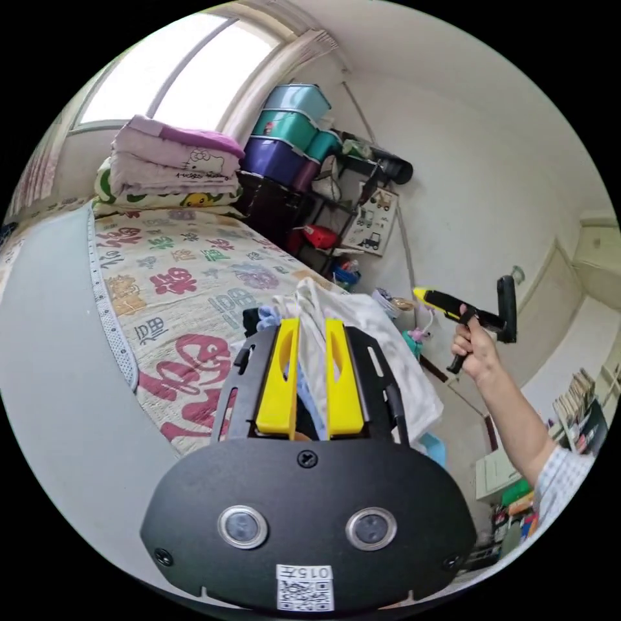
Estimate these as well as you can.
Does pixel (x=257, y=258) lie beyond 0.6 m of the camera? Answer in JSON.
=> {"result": true}
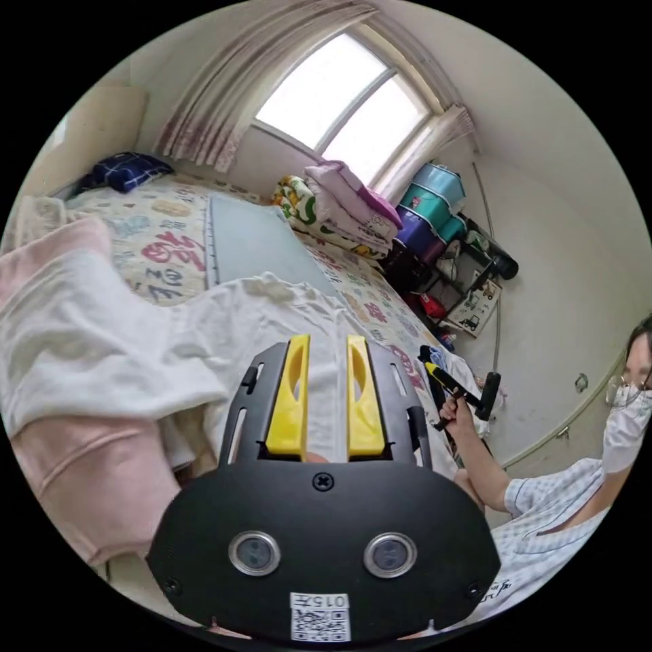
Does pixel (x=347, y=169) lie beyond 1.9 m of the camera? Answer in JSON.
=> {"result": false}
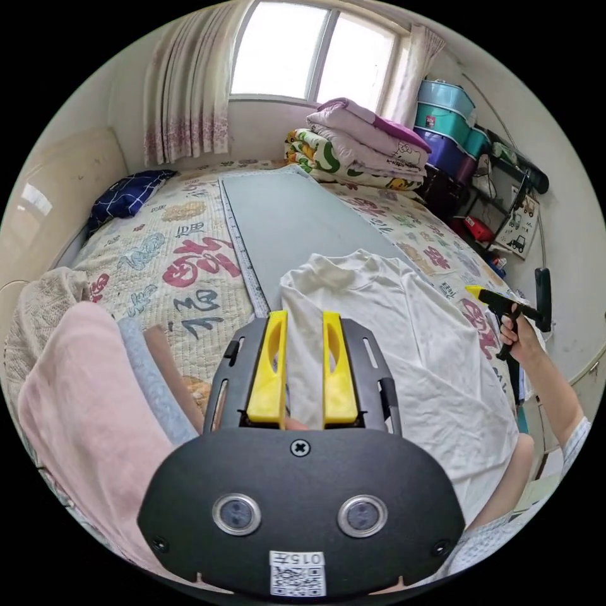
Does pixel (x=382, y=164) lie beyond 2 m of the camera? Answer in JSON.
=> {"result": false}
